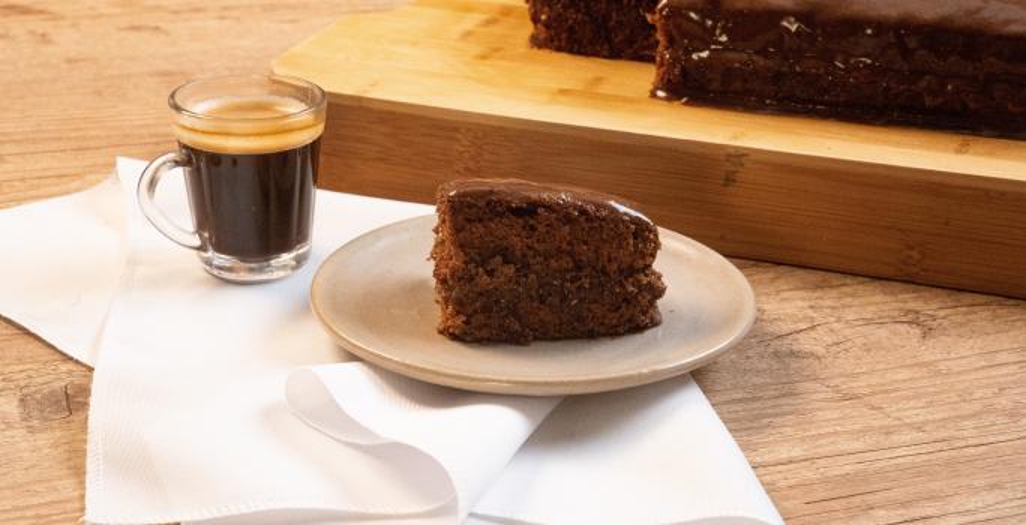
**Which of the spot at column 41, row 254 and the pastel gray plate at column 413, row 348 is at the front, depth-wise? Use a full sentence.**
Measured from the camera, the closer of the spot at column 41, row 254 and the pastel gray plate at column 413, row 348 is the pastel gray plate at column 413, row 348.

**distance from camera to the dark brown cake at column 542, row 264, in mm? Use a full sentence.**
The z-distance from the camera to the dark brown cake at column 542, row 264 is 747mm.

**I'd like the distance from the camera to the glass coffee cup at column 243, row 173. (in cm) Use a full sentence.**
The camera is separated from the glass coffee cup at column 243, row 173 by 80.4cm.

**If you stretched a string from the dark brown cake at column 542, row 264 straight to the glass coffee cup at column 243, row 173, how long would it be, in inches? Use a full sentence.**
distance from the dark brown cake at column 542, row 264 to the glass coffee cup at column 243, row 173 is roughly 5.4in

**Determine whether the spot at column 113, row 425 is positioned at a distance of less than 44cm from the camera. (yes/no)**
no

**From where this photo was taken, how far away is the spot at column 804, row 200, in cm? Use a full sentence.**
From where the picture was taken, the spot at column 804, row 200 is about 86.6cm away.

